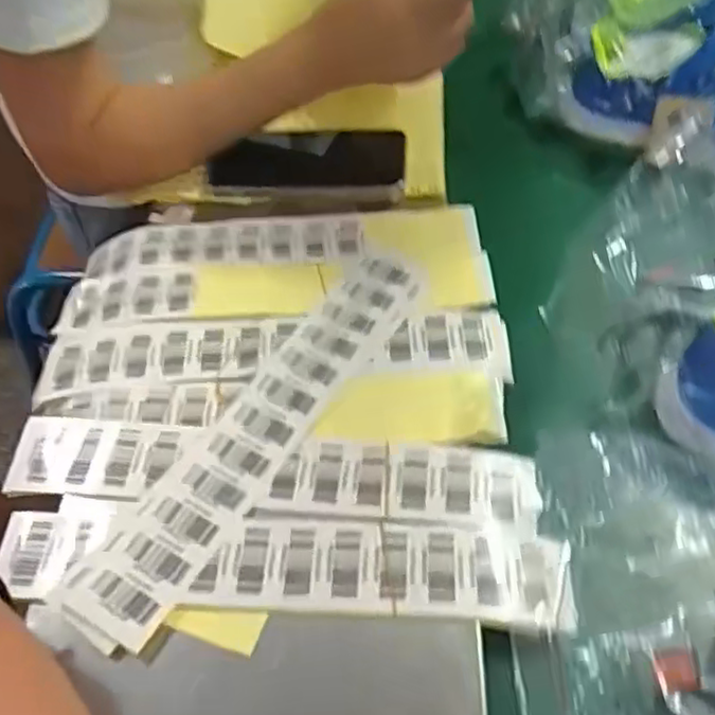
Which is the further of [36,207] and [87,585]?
[36,207]

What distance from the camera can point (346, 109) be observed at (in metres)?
0.592

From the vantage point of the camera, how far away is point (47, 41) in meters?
0.460

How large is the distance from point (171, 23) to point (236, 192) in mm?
193

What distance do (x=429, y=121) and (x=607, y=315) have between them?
23.1 cm

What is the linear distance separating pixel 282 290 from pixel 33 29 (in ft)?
0.744

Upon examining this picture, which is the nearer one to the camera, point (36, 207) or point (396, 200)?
point (396, 200)

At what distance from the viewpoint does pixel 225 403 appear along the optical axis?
1.511 feet

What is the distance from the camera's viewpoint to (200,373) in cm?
48.2

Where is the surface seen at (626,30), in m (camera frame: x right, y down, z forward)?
(0.243, -0.296, 0.665)

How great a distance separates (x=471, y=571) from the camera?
0.380 metres

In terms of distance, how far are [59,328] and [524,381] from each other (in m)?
0.335

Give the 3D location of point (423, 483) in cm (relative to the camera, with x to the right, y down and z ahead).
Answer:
(3.8, 7.3, 41.8)

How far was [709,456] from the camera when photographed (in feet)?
1.414

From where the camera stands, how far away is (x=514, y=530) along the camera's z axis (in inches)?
16.10

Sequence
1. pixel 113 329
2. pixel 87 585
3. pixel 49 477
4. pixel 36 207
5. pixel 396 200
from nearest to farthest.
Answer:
1. pixel 87 585
2. pixel 49 477
3. pixel 113 329
4. pixel 396 200
5. pixel 36 207

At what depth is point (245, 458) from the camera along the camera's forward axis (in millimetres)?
434

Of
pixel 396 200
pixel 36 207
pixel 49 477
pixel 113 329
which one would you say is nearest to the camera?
pixel 49 477

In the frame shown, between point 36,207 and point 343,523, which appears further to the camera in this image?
point 36,207

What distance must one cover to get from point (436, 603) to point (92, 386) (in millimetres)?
263

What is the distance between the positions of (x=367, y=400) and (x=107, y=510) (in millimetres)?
167

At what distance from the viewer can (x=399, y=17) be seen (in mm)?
539

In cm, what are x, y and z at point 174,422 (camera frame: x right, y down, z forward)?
(-11.6, 4.1, 45.7)
